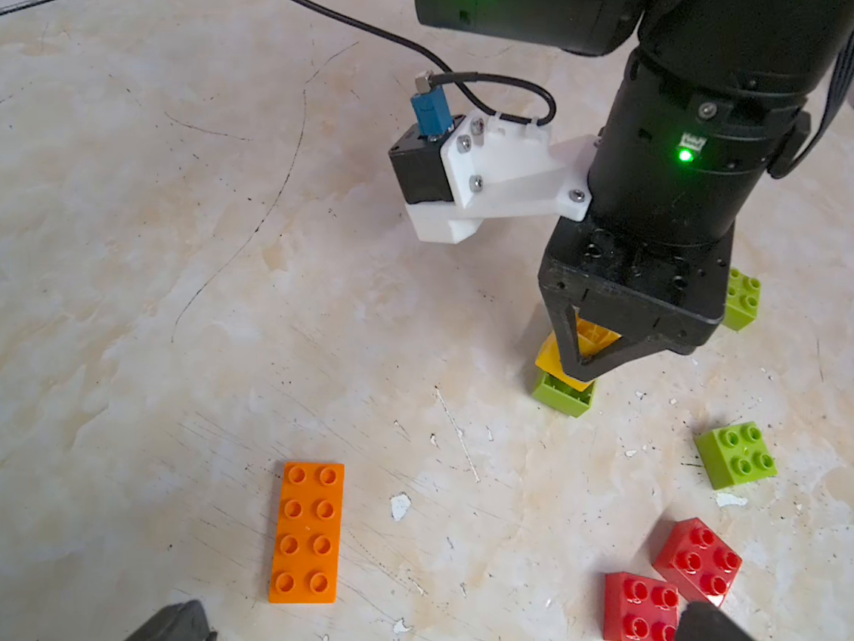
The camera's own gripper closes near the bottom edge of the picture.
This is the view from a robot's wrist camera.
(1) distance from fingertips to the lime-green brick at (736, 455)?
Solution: 0.278 meters
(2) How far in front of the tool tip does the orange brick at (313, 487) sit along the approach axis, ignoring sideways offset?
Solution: 0.143 meters
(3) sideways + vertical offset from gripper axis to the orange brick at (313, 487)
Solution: 0.062 meters to the left; 0.094 meters down
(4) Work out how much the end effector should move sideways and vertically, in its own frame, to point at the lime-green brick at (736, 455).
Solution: 0.183 meters to the right; 0.105 meters down
